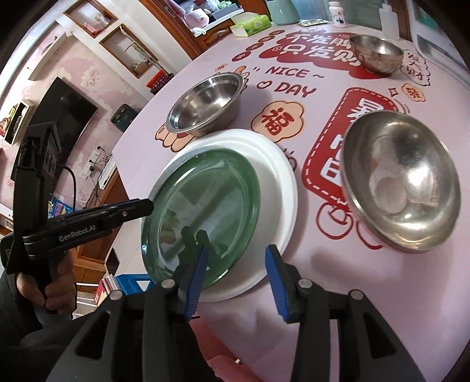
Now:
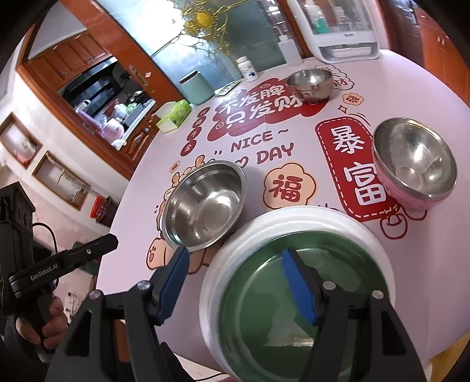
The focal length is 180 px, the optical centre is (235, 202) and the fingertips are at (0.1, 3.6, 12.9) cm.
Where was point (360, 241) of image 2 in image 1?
[278, 198]
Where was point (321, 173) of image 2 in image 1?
[314, 125]
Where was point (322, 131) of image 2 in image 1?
[351, 94]
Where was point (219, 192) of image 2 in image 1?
[224, 100]
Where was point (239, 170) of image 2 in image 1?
[240, 85]
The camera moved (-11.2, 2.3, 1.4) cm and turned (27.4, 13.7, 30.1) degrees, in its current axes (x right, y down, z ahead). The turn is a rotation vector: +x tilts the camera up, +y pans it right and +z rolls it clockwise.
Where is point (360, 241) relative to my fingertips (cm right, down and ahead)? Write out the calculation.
Match in image 1: (278, 198)
Lens distortion: too large to triangulate
Estimated depth: about 15.4 cm
Right of the camera: about 13.2 cm
Down from the camera: about 4.1 cm
From the fingertips = (right, down, depth) - fingertips = (13.2, 4.1, 15.4) - (0.1, 3.6, 12.9) = (13.1, 0.5, 2.5) cm
Would the fingertips close on that exact spot? no
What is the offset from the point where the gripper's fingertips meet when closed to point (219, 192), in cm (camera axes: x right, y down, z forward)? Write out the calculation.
Match in image 1: (224, 100)
Lens distortion: too large to triangulate
Estimated depth: about 30.7 cm
Right of the camera = (x - centre x) * depth / focal length = (219 - 235) * 30.7 / 180 = -2.7 cm
Down from the camera = (y - centre y) * depth / focal length = (192 - 202) * 30.7 / 180 = -1.7 cm
From the fingertips = (right, down, depth) - fingertips = (-2.7, -1.7, 30.7) - (0.1, 3.6, 12.9) = (-2.8, -5.3, 17.8) cm
Would the fingertips close on that exact spot? no
